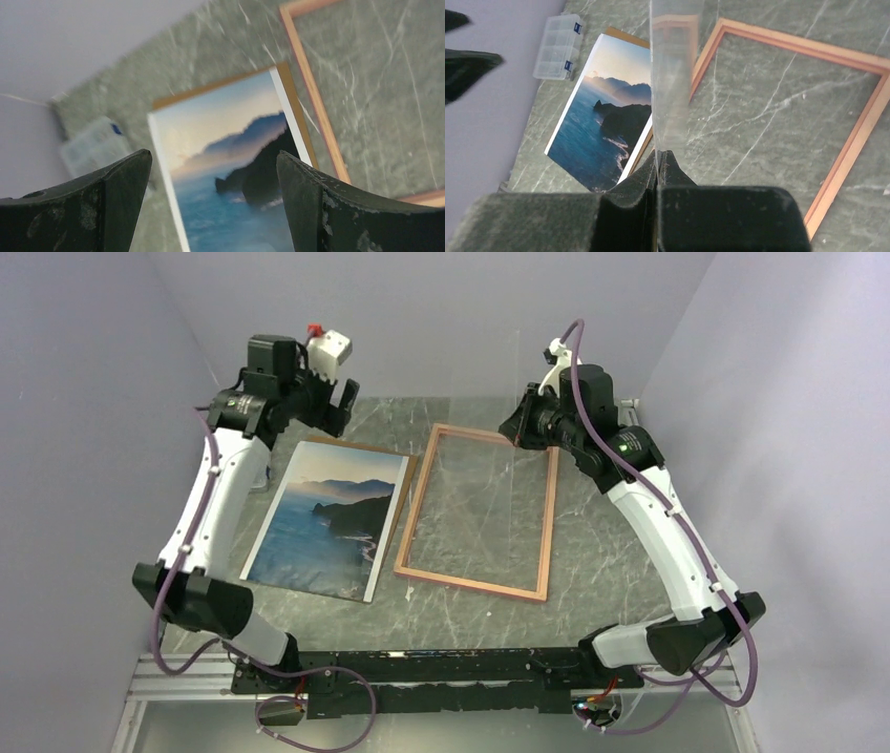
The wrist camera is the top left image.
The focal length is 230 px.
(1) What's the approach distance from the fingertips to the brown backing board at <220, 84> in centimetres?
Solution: ~29.6 centimeters
